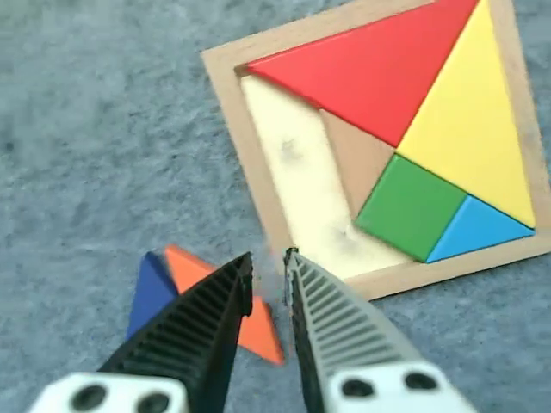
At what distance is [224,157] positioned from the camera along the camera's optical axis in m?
0.170

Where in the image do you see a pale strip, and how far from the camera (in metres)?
(301,180), 0.169 metres

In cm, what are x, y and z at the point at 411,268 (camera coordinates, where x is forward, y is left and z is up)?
(17.1, -6.0, -2.8)

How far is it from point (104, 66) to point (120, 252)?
8.1 centimetres

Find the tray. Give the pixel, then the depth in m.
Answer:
[230, 102], 0.157 m

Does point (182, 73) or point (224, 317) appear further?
point (182, 73)

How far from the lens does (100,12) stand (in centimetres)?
15.9

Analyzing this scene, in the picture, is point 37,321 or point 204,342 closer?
point 204,342

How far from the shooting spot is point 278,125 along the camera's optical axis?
164 millimetres

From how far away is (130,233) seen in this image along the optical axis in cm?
17.7

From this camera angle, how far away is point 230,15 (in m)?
0.159

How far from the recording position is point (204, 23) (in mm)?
159

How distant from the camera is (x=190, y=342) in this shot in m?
0.090

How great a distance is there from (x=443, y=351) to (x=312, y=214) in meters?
0.092

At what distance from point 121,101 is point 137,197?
0.137ft

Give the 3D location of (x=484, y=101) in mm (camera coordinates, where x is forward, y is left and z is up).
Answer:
(156, -83, 42)

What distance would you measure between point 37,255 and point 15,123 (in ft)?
0.195

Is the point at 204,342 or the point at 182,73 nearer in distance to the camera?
the point at 204,342

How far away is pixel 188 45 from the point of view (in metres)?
0.161
